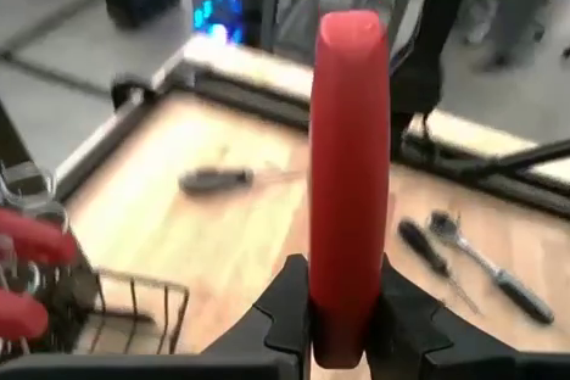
- Set the gripper width for the red handle: how wide is it? Reply in plain English.
- I'd put it at 1.4 cm.
- How much does the red handle measure along its longest side? Reply in plain English.
- Estimated 7.1 cm.
- Is the red handle or the basket the nearer one? Reply in plain English.
- That's the red handle.
